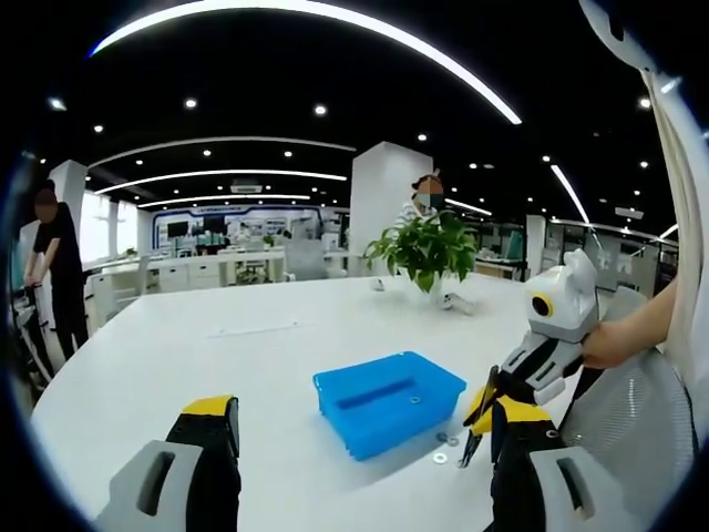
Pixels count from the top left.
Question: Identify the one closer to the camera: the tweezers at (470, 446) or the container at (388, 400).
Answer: Pretty sure it's the tweezers.

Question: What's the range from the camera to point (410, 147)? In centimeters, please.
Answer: Roughly 318.7 cm from the viewpoint.

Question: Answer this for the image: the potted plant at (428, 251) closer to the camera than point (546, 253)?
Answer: yes

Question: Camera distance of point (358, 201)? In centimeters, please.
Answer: The depth is 346.6 cm.

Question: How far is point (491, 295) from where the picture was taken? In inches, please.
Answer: Its depth is about 39.7 in.

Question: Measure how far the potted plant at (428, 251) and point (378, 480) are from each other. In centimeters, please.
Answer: 59.7 cm or so.

